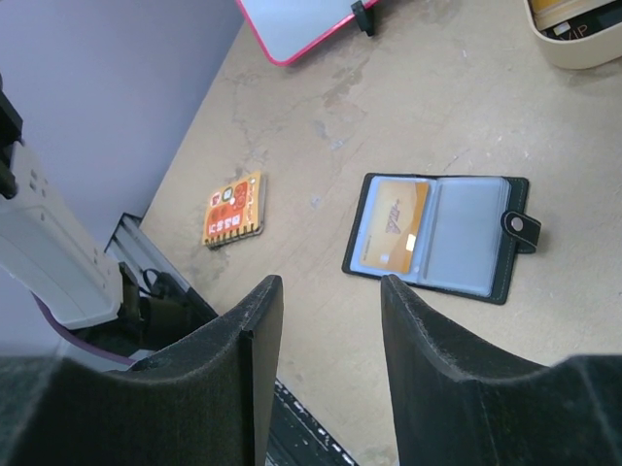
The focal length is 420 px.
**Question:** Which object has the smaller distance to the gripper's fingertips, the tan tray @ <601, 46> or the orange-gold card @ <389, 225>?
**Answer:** The orange-gold card.

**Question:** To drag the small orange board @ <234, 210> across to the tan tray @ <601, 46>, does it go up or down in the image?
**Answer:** Up.

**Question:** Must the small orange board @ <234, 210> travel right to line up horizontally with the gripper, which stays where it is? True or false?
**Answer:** True.

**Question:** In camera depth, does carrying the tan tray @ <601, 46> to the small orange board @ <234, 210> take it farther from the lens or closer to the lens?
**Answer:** Farther.

